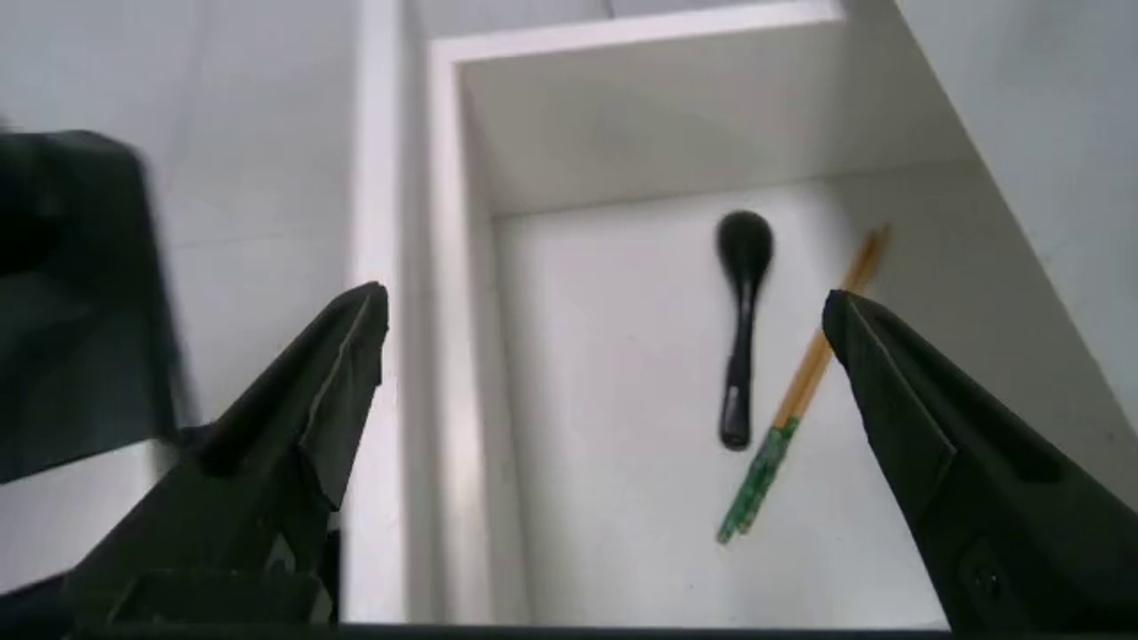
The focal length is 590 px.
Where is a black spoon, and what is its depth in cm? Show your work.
Pixel: (744, 230)
Edge pixels: (745, 212), (745, 448)
Apparent size = 448 - 212 = 236 px
Physical size: about 15.6 cm
Depth = focal length * physical size / apparent size = 590 * 15.6 / 236 = 39.0 cm
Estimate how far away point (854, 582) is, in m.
0.311
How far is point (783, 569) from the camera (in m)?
0.318
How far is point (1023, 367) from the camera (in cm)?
35.7
